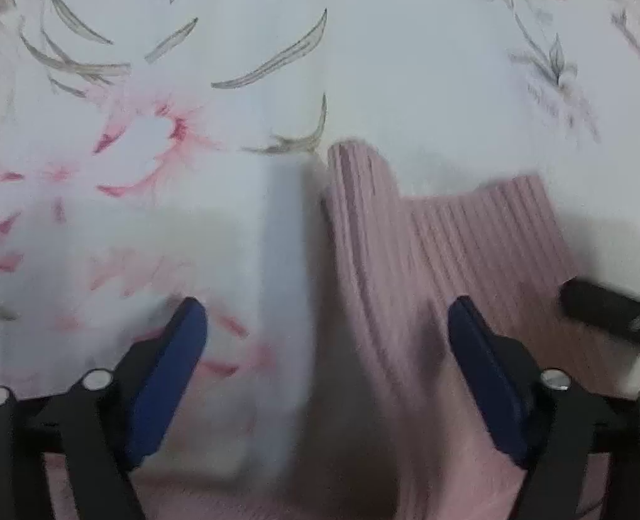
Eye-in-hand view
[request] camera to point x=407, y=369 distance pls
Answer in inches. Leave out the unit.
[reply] 4.1
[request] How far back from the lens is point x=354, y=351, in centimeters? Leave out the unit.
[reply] 13.5
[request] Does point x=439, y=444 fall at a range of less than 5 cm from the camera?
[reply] no
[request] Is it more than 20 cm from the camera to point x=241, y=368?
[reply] no
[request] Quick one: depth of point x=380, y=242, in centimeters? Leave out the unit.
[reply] 11.4
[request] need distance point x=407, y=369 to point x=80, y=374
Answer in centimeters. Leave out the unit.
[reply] 9.9
